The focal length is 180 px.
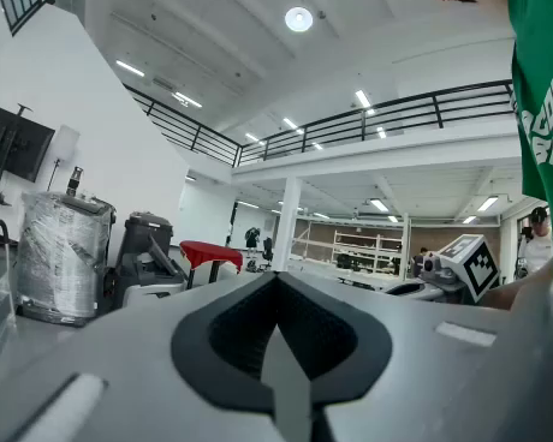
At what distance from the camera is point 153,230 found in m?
1.897

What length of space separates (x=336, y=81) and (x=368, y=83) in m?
1.035

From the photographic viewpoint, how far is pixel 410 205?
475.1 centimetres

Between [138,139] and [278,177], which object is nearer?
[138,139]

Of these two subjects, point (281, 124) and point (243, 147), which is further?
point (281, 124)

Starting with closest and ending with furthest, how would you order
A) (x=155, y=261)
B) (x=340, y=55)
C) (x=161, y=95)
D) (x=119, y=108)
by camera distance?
1. (x=155, y=261)
2. (x=119, y=108)
3. (x=340, y=55)
4. (x=161, y=95)

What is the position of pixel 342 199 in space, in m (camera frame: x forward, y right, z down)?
(5.752, 2.154, -0.651)

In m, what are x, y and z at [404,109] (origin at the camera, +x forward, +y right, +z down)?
(2.310, 2.196, -1.781)

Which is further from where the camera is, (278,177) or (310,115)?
(310,115)

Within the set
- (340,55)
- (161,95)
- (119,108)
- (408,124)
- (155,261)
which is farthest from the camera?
(161,95)

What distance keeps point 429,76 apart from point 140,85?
30.173 ft

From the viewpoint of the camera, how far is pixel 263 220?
25.392 feet

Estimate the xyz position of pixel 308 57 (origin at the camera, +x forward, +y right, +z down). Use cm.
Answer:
(393.3, 96.8, -474.3)

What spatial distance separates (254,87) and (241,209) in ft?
15.734

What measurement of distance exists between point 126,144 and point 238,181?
3102mm

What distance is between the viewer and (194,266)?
2.374 metres

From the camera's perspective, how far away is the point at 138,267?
48.49 inches

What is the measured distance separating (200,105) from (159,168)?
5724mm

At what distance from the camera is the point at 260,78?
5.029m

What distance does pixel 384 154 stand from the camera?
2.325m

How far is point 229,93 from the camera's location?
227.61 inches

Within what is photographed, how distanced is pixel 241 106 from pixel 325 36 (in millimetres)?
3943

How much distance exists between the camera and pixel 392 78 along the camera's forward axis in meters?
3.635
